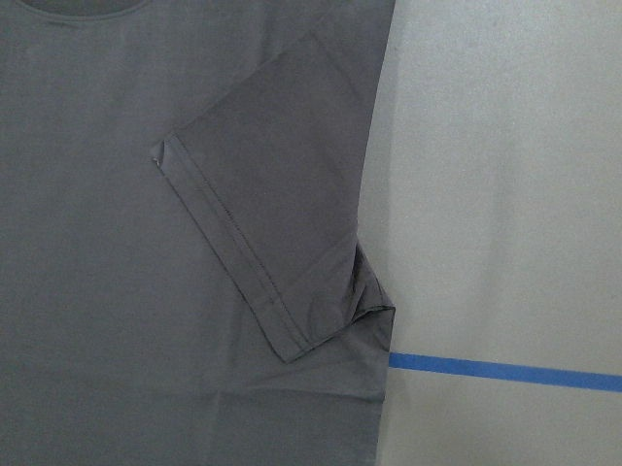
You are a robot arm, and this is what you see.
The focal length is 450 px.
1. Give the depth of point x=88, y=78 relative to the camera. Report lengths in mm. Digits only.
327
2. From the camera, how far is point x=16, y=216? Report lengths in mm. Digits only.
332
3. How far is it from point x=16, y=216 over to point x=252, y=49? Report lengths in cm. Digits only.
21.3
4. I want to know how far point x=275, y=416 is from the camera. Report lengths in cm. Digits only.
30.0
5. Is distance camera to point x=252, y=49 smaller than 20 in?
yes
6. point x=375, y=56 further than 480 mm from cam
no
